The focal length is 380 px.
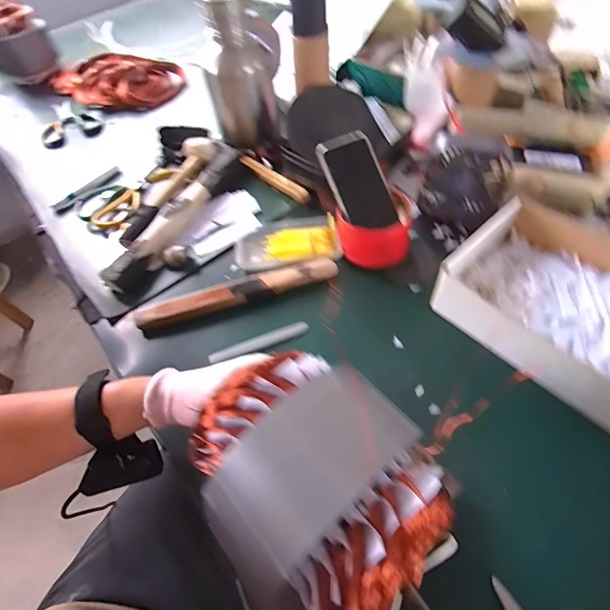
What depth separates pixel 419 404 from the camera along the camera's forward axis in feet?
1.562

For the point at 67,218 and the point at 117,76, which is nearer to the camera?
the point at 67,218

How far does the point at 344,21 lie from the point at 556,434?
0.929 metres

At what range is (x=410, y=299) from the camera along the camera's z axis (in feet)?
1.735

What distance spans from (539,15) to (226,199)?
2.416 feet

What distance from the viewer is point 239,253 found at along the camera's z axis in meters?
0.573

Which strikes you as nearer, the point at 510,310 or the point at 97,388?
the point at 97,388

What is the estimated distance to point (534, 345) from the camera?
421 mm

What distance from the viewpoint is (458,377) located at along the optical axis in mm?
471

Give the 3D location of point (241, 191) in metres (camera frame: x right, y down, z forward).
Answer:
(-0.109, -0.195, 0.651)

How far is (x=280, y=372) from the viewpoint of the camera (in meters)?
0.266

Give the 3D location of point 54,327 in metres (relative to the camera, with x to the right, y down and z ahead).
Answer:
(-1.017, 0.093, 1.535)

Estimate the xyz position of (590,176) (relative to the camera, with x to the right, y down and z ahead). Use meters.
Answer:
(0.424, -0.191, 0.562)

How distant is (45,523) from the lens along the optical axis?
116.9cm

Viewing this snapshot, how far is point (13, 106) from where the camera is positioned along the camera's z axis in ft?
3.078

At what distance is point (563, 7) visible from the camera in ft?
3.446

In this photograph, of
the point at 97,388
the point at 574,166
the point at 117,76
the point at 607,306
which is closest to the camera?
the point at 97,388

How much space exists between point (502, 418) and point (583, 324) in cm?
14.1

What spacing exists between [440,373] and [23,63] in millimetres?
1247

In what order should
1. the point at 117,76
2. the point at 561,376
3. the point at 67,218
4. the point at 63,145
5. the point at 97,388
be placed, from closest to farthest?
the point at 97,388 < the point at 561,376 < the point at 67,218 < the point at 63,145 < the point at 117,76

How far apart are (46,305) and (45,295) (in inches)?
1.72

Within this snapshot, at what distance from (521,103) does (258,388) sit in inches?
30.00

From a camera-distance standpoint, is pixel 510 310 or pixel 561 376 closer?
pixel 561 376
